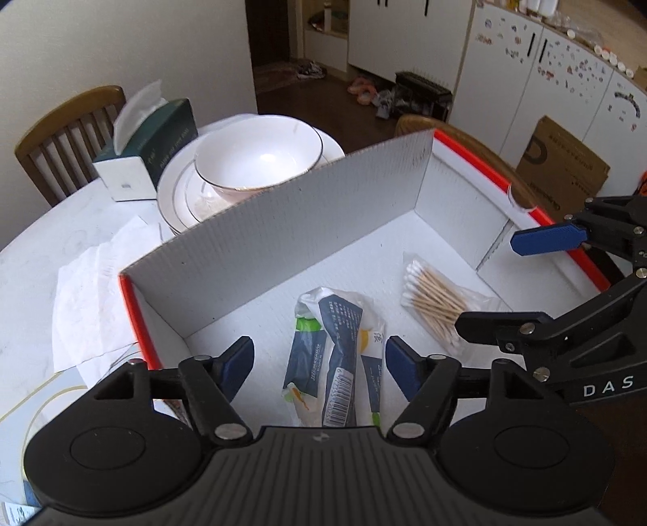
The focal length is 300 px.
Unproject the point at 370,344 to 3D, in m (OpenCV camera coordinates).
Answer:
(0.038, 0.056, 0.224)

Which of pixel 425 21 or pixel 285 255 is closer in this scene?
pixel 285 255

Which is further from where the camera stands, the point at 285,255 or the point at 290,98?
the point at 290,98

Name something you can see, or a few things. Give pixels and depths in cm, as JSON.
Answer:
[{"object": "green tissue box", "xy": [150, 141], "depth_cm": 29.6}, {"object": "white cardboard box", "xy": [283, 243], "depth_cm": 23.5}, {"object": "white bowl", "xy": [258, 162], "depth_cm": 27.8}]

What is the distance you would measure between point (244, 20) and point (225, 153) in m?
0.968

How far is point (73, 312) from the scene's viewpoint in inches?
9.82

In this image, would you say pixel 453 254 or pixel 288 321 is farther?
pixel 453 254

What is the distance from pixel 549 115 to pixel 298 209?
1.643 meters

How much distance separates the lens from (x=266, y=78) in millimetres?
2221

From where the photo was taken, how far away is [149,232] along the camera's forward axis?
30.8 centimetres

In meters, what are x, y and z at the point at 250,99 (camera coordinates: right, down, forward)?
(-0.286, -0.702, 1.088)

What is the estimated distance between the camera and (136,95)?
0.288 m

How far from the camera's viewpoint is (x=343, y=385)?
15.7 cm

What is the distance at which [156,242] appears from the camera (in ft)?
0.985

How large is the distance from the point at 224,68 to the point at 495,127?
1.454 metres

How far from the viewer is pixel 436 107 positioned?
1.627 m

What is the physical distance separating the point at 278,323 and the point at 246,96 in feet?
3.728

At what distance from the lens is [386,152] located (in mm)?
228
